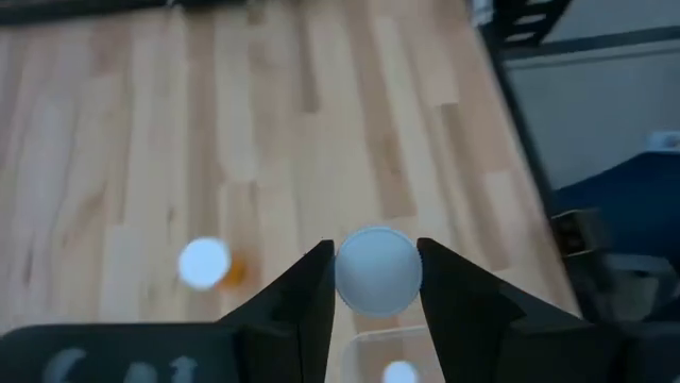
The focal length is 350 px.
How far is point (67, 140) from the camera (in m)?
0.433
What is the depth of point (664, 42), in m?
1.545
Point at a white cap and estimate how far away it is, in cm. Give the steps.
Location: (204, 262)
Edge pixels: (184, 281), (223, 242)
Apparent size = sqrt((223 - 184)^2 + (281 - 242)^2) = 55 px
Physical size: about 4.8 cm
Depth = focal length * physical size / apparent size = 350 * 4.8 / 55 = 30.5 cm
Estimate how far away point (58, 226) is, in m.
0.394
